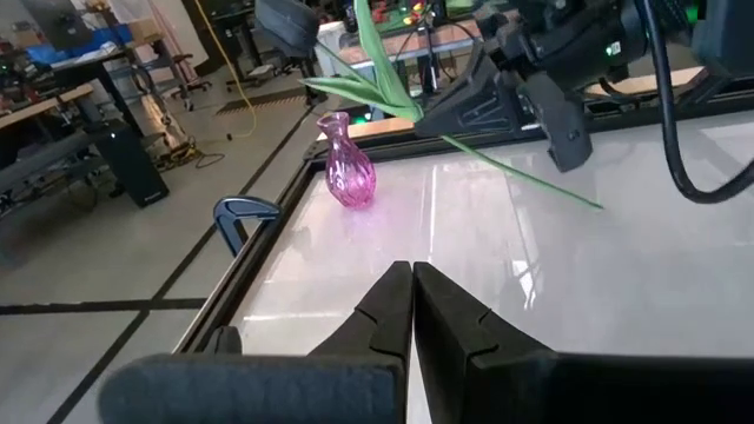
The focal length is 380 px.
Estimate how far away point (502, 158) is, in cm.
49.2
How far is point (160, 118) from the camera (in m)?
4.028
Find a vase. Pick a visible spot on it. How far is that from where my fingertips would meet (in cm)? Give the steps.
Where the fingertips would meet: at (414, 282), depth: about 11.0 cm
Vase: at (349, 171), depth: about 45.1 cm
Forward = object depth - fingertip depth = 45.1 - 11.0 = 34.1 cm
Right of the fingertips: about -4.6 cm
Down from the fingertips: about -7.1 cm
Straight-line distance = sqrt(forward^2 + right^2 + down^2) = sqrt(34.1^2 + (-4.6)^2 + (-7.1)^2) = 35.1 cm
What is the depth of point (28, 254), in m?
2.632
